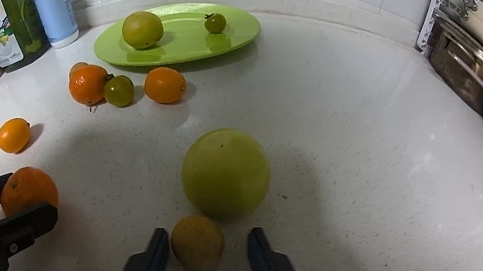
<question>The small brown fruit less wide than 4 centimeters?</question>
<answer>yes</answer>
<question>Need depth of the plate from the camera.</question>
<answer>26.3 centimeters</answer>
